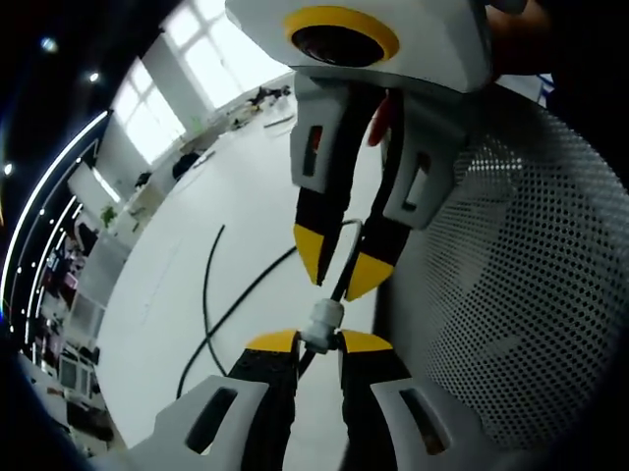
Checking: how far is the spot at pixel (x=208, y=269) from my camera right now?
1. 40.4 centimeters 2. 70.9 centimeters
1.
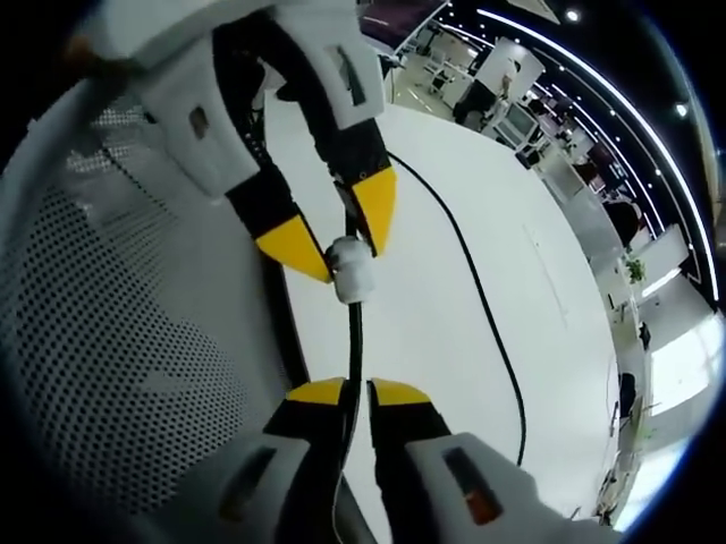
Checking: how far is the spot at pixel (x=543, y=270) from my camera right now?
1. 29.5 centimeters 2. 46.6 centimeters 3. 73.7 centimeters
2.
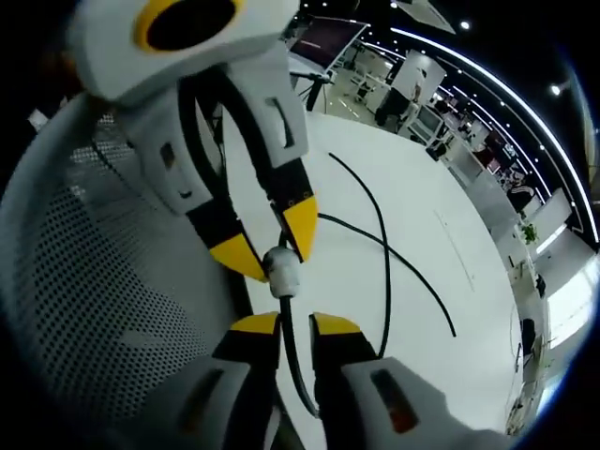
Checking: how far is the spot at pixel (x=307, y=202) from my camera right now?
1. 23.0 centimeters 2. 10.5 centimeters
2.
